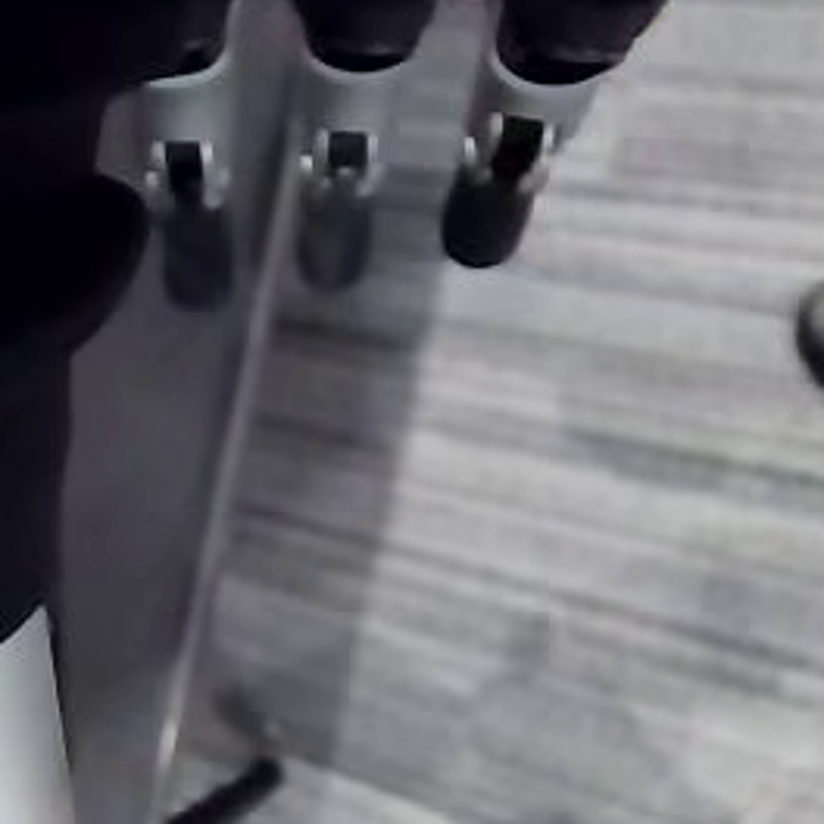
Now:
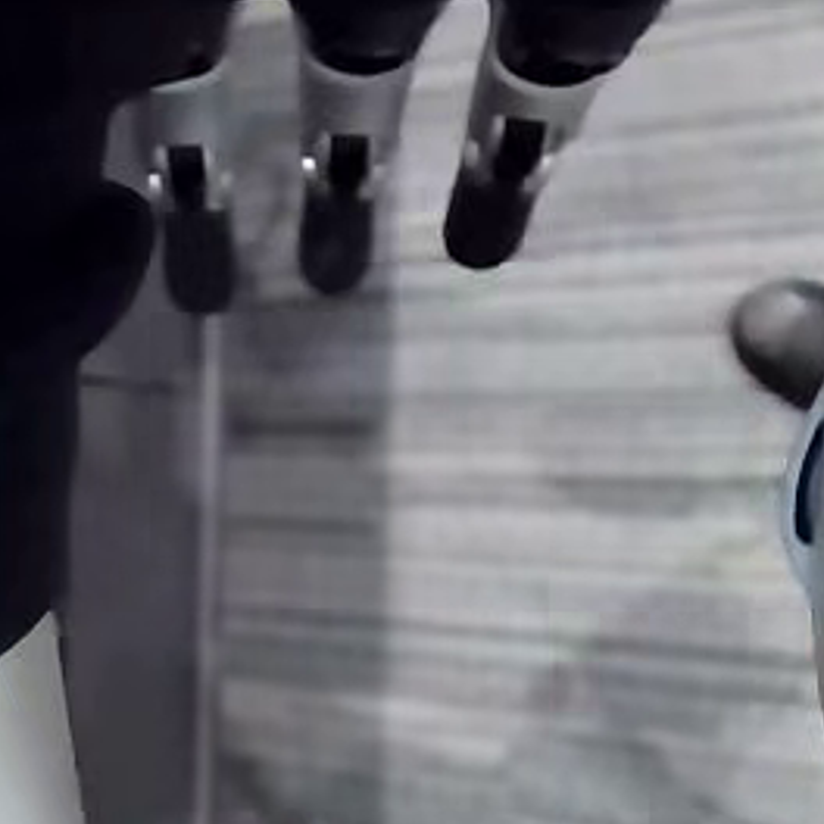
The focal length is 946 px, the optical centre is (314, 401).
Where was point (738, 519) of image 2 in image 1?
[758, 507]
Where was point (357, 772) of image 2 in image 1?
[321, 682]
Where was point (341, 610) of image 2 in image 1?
[338, 523]
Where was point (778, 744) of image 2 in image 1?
[745, 730]
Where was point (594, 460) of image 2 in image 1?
[626, 421]
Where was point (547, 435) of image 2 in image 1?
[584, 387]
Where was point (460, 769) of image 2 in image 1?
[424, 697]
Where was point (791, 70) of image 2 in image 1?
out of view
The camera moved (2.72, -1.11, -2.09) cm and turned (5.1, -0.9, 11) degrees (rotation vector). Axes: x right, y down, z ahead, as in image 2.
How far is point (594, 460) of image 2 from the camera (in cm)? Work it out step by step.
Match in image 1: (626, 421)
Lens distortion: small
Corrected for the turn = (626, 421) rotated by (-5.1, 0.9, -11) degrees = (650, 443)
Parallax in x = 650 − 594 = 56 px
Pixels from centre = 650 − 314 = 336 px
Depth = (focal length × move right − pixels from centre × move ahead) / parallax = (946 × 2.72 − 336 × (-2.09)) / 56 = (2573.12 − (-702.24)) / 56 = 3275.36 / 56 = 58.5 cm
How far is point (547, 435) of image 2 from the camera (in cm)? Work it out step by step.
Match in image 1: (584, 387)
Lens distortion: small
Corrected for the turn = (584, 387) rotated by (-5.1, 0.9, -11) degrees = (601, 418)
Parallax in x = 601 − 547 = 54 px
Pixels from centre = 601 − 314 = 287 px
Depth = (focal length × move right − pixels from centre × move ahead) / parallax = (946 × 2.72 − 287 × (-2.09)) / 54 = (2573.12 − (-599.83)) / 54 = 3172.95 / 54 = 58.8 cm
